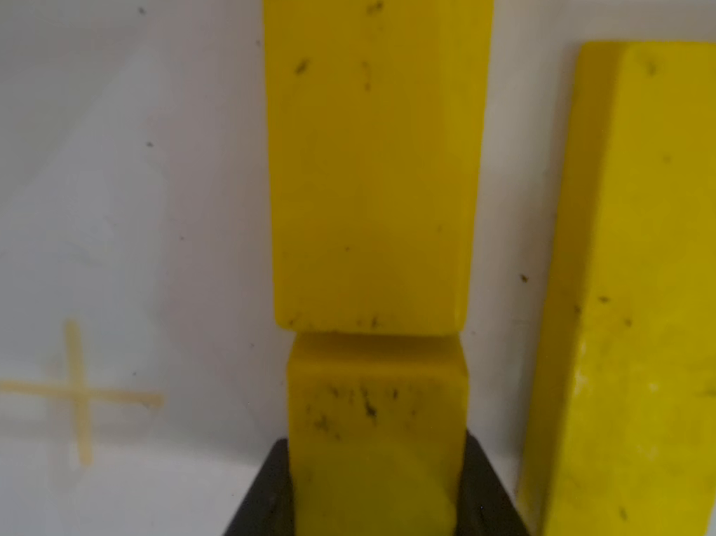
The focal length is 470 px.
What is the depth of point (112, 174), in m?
0.082
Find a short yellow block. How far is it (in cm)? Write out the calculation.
Position in the image: (377, 392)
Opposite edges: (293, 483), (458, 483)
Size in pixels = 458 - 293 = 165 px
Real size ~ 2.8 cm
Distance from the camera = focal length * real size / size in pixels = 470 * 2.8 / 165 = 8.0 cm
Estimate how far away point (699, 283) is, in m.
0.071
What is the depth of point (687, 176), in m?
0.066
